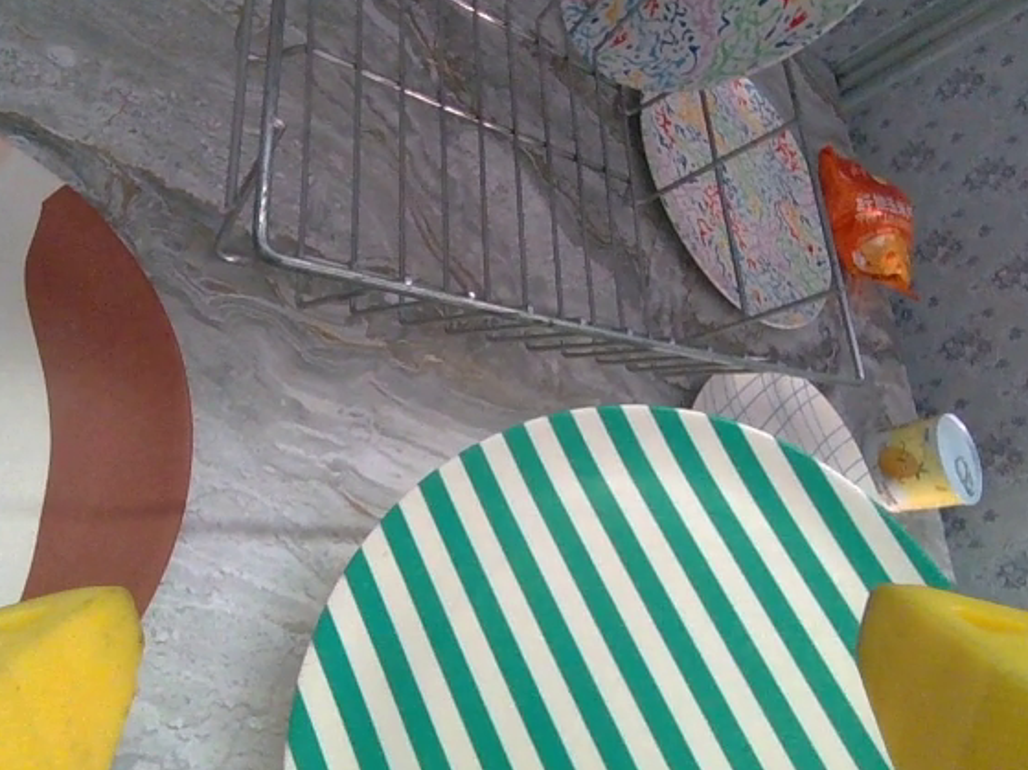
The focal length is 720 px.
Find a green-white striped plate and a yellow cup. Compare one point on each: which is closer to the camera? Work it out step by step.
Green-white striped plate: at (613, 603), depth ≈ 26.7 cm
Yellow cup: at (927, 465), depth ≈ 57.1 cm
Comparison: 26.7 < 57.1
Answer: green-white striped plate
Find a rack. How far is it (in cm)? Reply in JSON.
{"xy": [440, 169], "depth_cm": 41.2}
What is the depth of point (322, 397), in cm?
32.8
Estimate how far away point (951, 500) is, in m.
0.573
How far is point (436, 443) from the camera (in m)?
0.357
